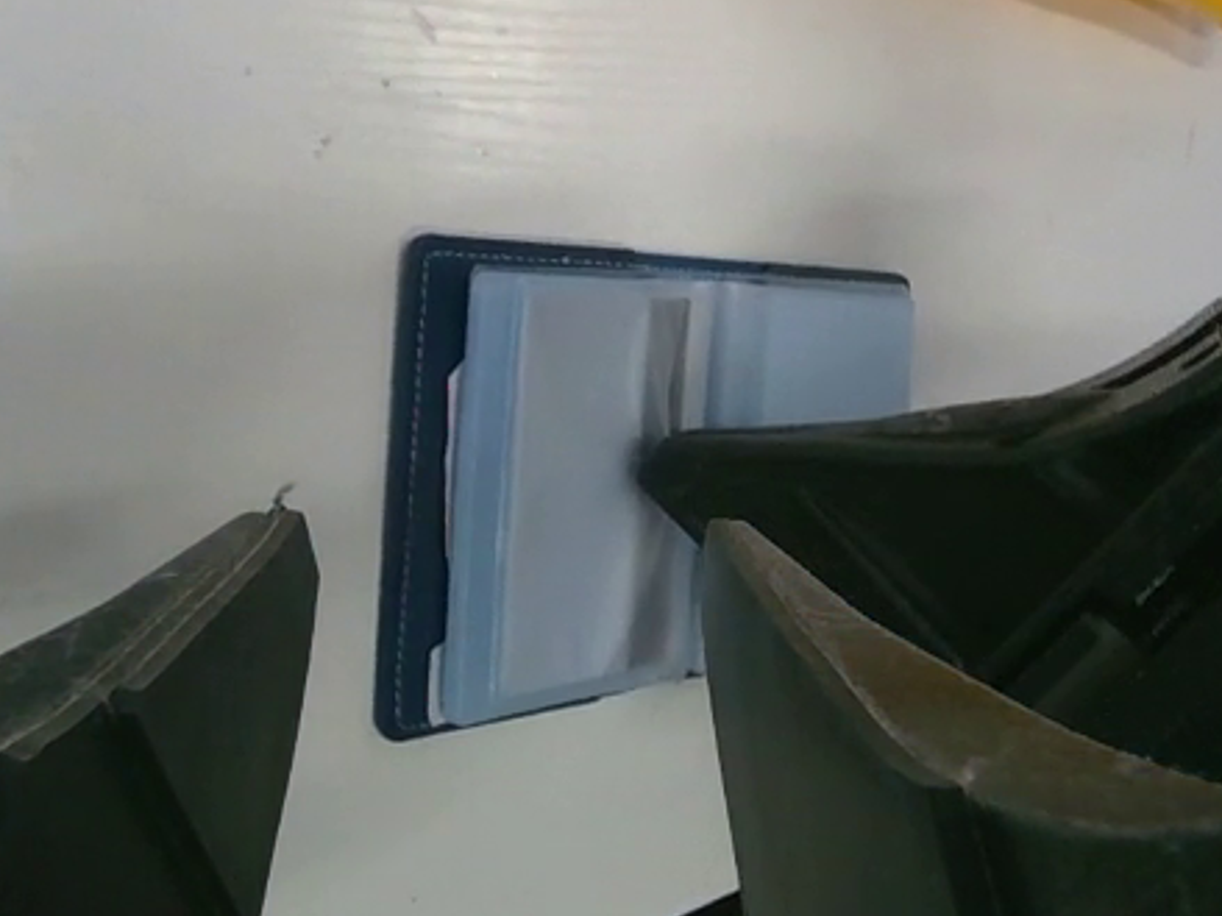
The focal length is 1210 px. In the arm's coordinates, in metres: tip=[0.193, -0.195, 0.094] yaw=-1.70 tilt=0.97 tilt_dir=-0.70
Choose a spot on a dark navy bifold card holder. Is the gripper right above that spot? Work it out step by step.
Dark navy bifold card holder: pixel (446, 257)
Going straight down, the gripper lands at: (217, 445)
Offset right in the picture ≈ 0.047 m
Offset up in the picture ≈ 0.033 m
Picture right, in the arm's axes = (cos(yaw), sin(yaw)) = (cos(-1.70), sin(-1.70)) = (-0.129, -0.992)
Picture up, in the arm's axes = (-sin(yaw), cos(yaw)) = (0.992, -0.129)
Move = offset right * picture right + offset up * picture up = 0.047 * (-0.129, -0.992) + 0.033 * (0.992, -0.129) = (0.027, -0.051) m
New position = tip + move = (0.193, -0.195) + (0.027, -0.051) = (0.220, -0.246) m
Distance to move = sqrt(0.027^2 + (-0.051)^2) = 0.058 m
Lined up (within 0.02 m)? 0.058 >= 0.02, so no
